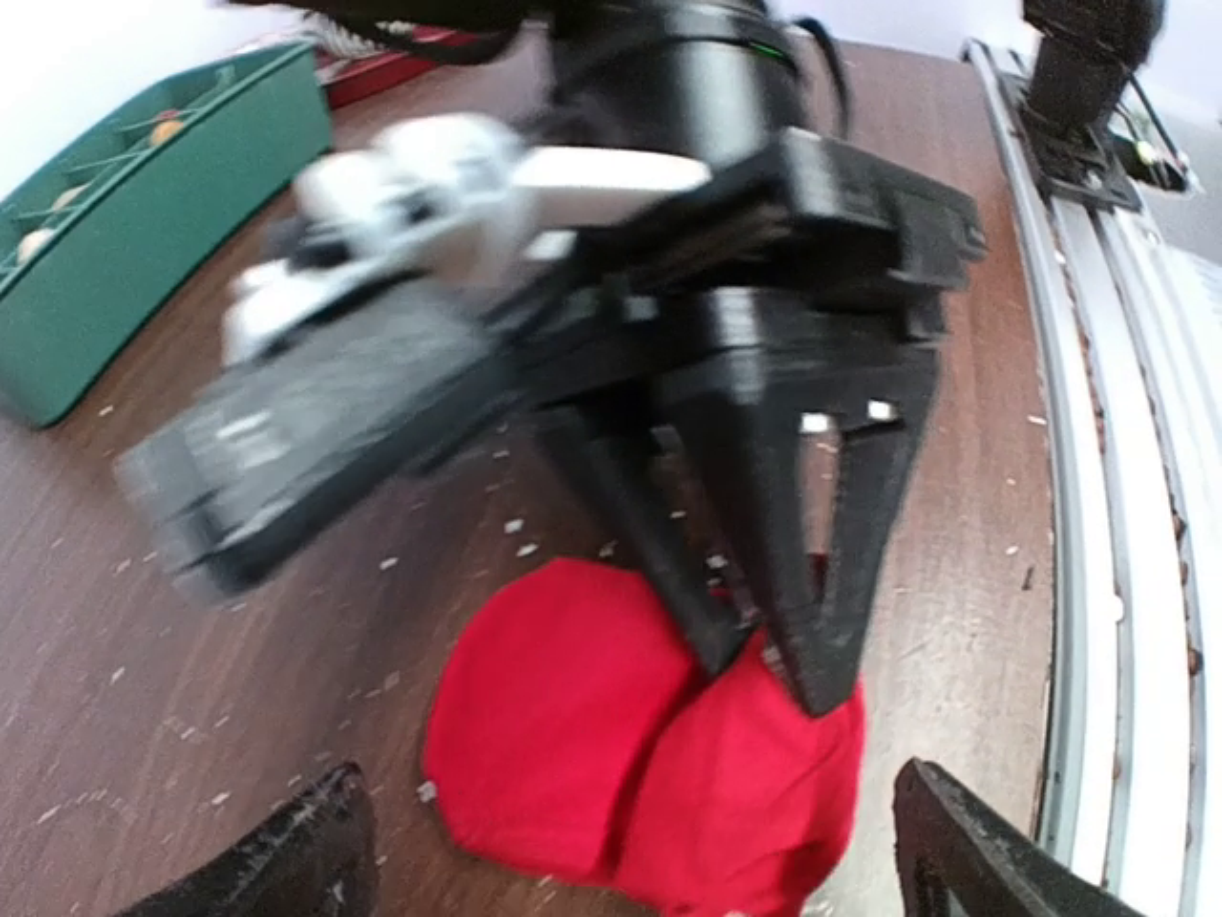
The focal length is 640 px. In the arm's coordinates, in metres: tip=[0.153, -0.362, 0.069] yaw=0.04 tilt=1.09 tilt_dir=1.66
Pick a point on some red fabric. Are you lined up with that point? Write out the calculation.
Red fabric: at (587, 763)
Where the gripper would land if it went straight down: (649, 825)
Offset right in the picture ≈ -0.015 m
Offset up in the picture ≈ 0.016 m
Picture right, in the arm's axes = (cos(yaw), sin(yaw)) = (cos(0.04), sin(0.04)) = (0.999, 0.040)
Picture up, in the arm's axes = (-sin(yaw), cos(yaw)) = (-0.040, 0.999)
Move = offset right × picture right + offset up × picture up = -0.015 × (0.999, 0.040) + 0.016 × (-0.040, 0.999) = (-0.016, 0.015) m
New position = tip + move = (0.153, -0.362) + (-0.016, 0.015) = (0.137, -0.347) m
Distance to move = √((-0.016)² + 0.015²) = 0.022 m
Lined up (within 0.02 m)? 0.022 ≥ 0.02, so no
